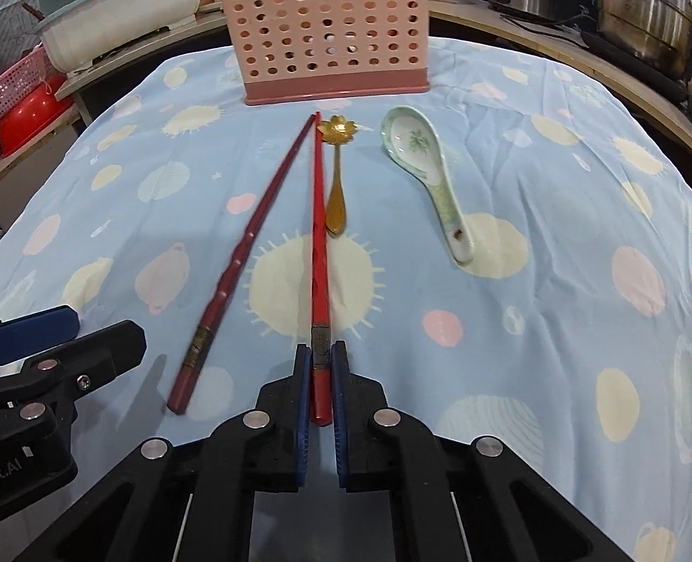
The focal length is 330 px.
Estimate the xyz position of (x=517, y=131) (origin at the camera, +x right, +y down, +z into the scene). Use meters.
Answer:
(0.138, -0.116, 0.218)

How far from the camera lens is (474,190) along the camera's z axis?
186mm

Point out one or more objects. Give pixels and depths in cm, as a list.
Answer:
- bright red chopstick [319,235]: 16.6 cm
- darker red chopstick [240,262]: 16.0 cm
- pink perforated holder [326,32]: 22.7 cm
- ceramic spoon [427,171]: 19.6 cm
- gold flower spoon [336,192]: 18.8 cm
- cloth-covered tabletop [534,288]: 14.3 cm

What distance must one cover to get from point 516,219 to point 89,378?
0.694ft

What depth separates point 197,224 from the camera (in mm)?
183

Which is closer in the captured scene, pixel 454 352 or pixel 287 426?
pixel 287 426

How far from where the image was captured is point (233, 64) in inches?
14.14

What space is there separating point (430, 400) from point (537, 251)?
0.101 m

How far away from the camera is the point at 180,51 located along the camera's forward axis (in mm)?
504

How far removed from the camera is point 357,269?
0.515 ft

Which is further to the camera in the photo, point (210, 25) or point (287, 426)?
point (210, 25)

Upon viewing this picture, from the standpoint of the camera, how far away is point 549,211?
17.1cm

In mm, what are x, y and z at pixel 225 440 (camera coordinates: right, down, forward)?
(-27, 37, 67)

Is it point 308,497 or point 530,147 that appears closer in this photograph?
point 308,497

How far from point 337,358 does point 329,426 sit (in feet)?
0.089

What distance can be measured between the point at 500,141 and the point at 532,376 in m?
0.177

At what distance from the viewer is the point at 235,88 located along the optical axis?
31.8 centimetres

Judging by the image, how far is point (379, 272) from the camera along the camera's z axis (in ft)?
0.510
